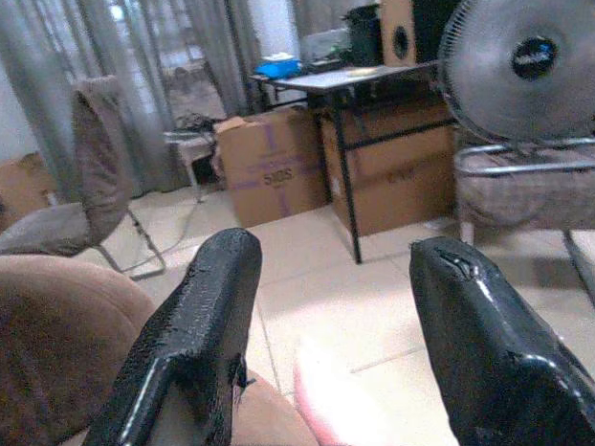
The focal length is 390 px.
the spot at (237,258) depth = 8 centimeters
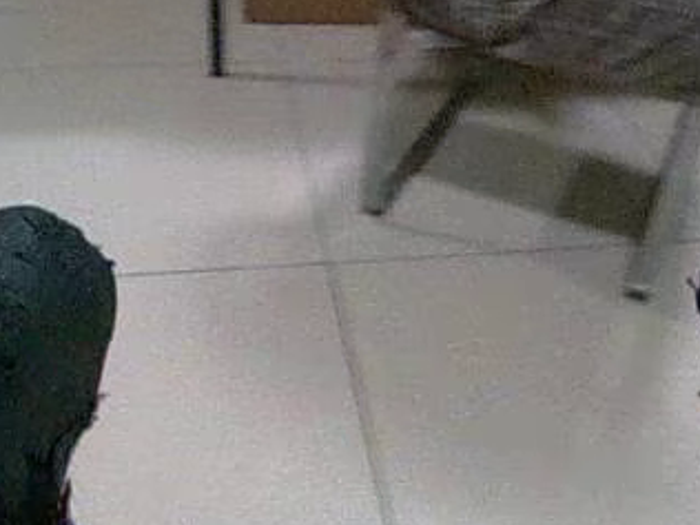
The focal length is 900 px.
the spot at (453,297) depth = 106 centimeters
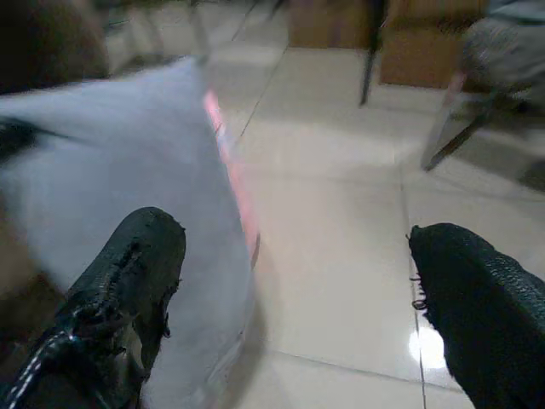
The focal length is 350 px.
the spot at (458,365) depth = 8 centimeters
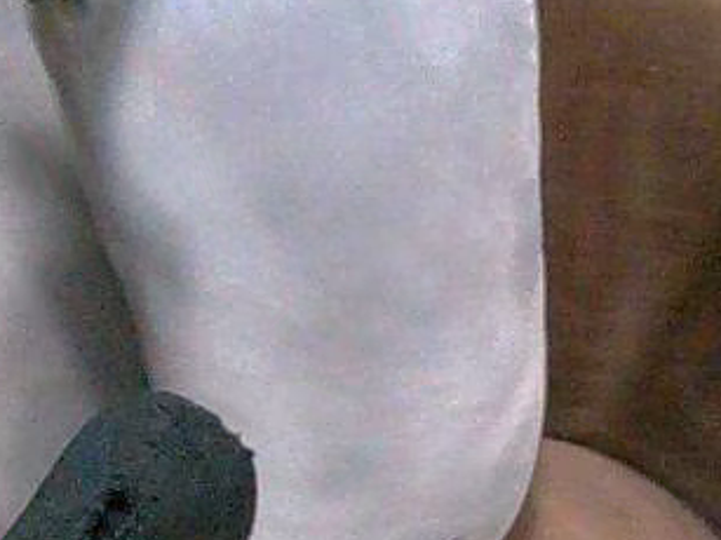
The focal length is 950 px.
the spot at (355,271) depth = 45 centimeters
